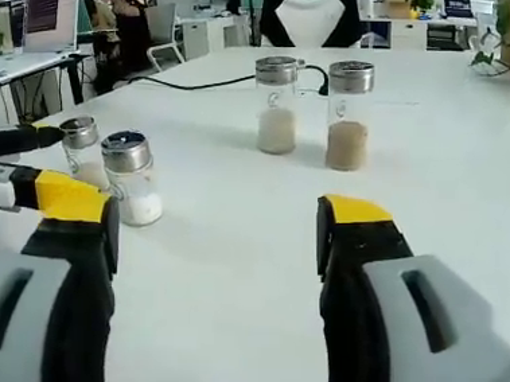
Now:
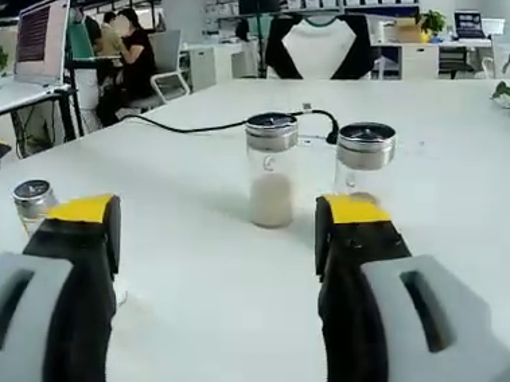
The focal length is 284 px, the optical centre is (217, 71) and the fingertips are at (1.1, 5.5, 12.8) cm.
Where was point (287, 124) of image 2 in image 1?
[289, 62]
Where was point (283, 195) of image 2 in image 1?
[286, 127]
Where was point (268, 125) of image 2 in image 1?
[272, 63]
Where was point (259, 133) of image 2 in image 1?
[264, 68]
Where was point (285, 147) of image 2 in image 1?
[288, 80]
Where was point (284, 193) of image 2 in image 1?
[288, 125]
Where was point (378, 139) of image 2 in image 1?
[361, 68]
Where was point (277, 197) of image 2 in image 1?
[282, 128]
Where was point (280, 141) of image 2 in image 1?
[283, 75]
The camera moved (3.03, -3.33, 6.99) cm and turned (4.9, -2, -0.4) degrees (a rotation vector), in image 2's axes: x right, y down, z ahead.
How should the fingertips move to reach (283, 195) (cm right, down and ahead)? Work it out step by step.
In image 1: (286, 127)
Lens distortion: too large to triangulate
Estimated depth ≈ 27.3 cm
Right of the camera ≈ 6.9 cm
Down from the camera ≈ 13.2 cm
From the fingertips = (right, down, depth) − fingertips = (6.9, 13.2, 27.3) − (1.1, 5.5, 12.8) = (5.8, 7.7, 14.5) cm
Would the fingertips close on that exact spot? no
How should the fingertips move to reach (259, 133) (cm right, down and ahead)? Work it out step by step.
In image 1: (264, 68)
Lens distortion: small
With the camera's turn undone = (264, 68) rotated by (-4.9, 2, 0.4) degrees = (274, 93)
Disparity in y = 93 − 133 = -40 px
Pixels from centre = 93 − 71 = 22 px
Depth = (focal length × move down − pixels from centre × move ahead) / disparity = (284 × (-3.33) − 22 × 6.99) / (-40) = (-945.72 − 153.78) / (-40) = -1099.5 / (-40) = 27.5 cm
Right of the camera ≈ 4.1 cm
Down from the camera ≈ 6.2 cm
From the fingertips = (right, down, depth) − fingertips = (4.1, 6.2, 27.5) − (1.1, 5.5, 12.8) = (3.0, 0.7, 14.7) cm
Would the fingertips close on that exact spot? no
